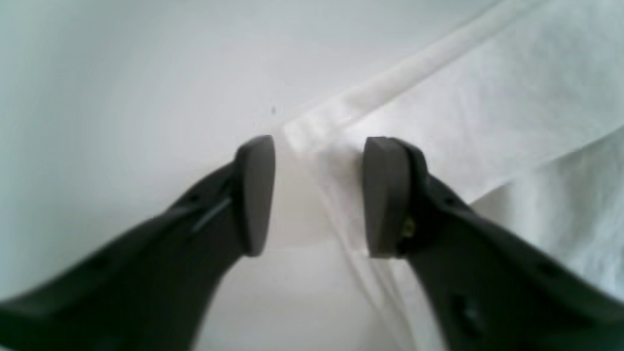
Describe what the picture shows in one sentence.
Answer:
Two dark gripper fingers are positioned at the corner of a white piece of fabric lying on a pale, smooth surface.
Kindly provide the distance between the spot at (x=499, y=76) and the point near (x=451, y=116). Give it in cm. Say it as you would aloud.
Answer:
three centimetres
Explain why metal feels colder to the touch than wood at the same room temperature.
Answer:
Metal conducts heat away from the skin faster than wood does.
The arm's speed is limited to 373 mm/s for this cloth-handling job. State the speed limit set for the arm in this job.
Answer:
The arm's speed is limited to 373 mm/s.
Along the viewing direction, how far away is the point near (x=451, y=116) in cm? Say it as you would aloud.
Answer:
thirteen centimetres
Next, the distance between the spot at (x=12, y=67) and the spot at (x=544, y=20). Give it in cm. Say it as you would aloud.
Answer:
thirty-four centimetres
the spot at (x=388, y=278) or the spot at (x=12, y=67) nearer to camera
Answer:
the spot at (x=388, y=278)
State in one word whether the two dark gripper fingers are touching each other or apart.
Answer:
Apart
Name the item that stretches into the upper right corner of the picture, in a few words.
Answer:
A piece of white fabric
